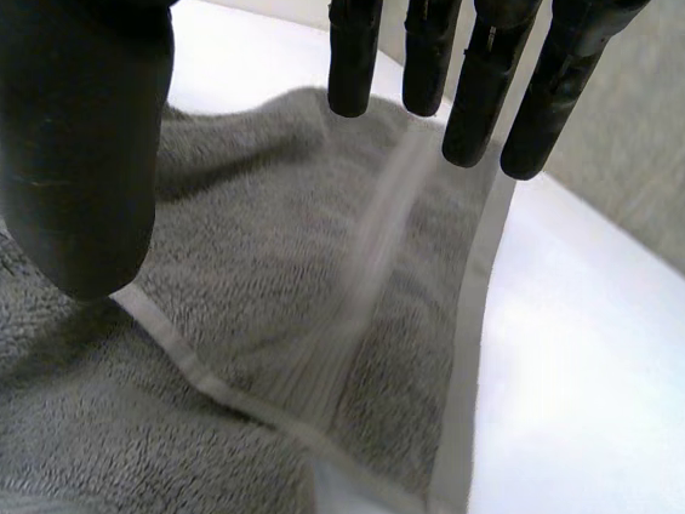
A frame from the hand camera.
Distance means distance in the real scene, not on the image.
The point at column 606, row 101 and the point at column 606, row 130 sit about 4 cm from each other.
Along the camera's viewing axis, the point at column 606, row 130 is 59 cm out.
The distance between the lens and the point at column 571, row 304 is 41 cm.
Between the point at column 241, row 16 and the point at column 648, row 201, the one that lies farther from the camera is the point at column 241, row 16.
